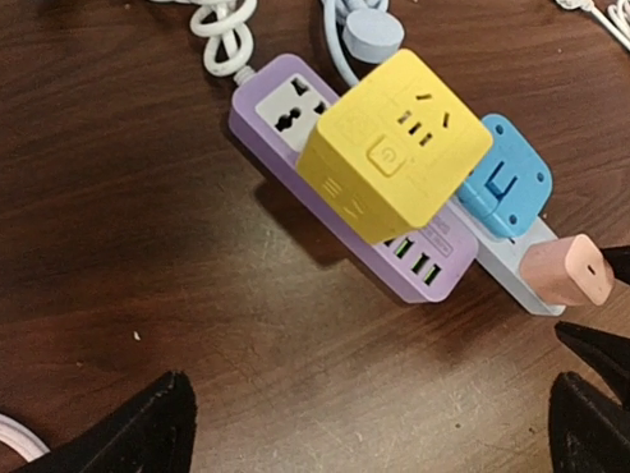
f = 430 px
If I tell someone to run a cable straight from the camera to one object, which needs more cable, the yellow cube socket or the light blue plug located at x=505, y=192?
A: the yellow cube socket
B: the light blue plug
B
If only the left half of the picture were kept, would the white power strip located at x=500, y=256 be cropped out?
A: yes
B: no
A
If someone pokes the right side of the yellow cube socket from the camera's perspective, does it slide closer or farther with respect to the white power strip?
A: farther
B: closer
A
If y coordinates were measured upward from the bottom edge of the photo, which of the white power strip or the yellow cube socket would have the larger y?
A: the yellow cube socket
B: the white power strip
A
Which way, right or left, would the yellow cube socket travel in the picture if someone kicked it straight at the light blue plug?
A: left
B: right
B
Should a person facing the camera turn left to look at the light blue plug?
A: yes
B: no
A
